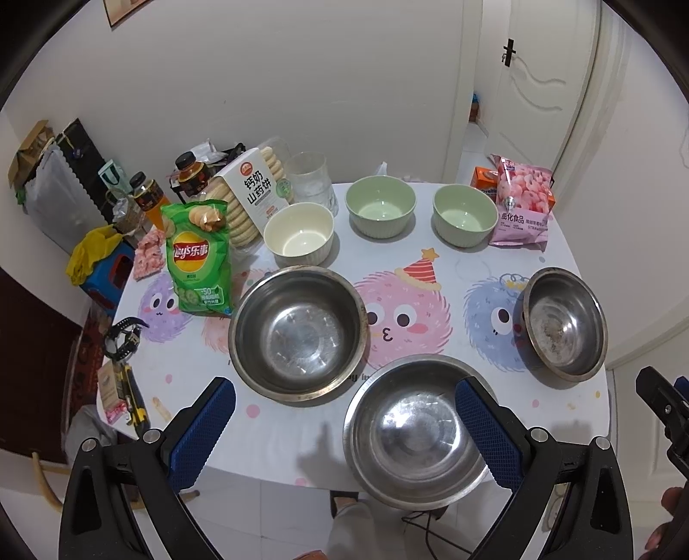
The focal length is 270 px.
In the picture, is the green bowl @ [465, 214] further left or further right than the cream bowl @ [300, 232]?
right
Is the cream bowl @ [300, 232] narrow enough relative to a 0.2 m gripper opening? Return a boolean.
true
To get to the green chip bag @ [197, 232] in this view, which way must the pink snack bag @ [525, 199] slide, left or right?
left
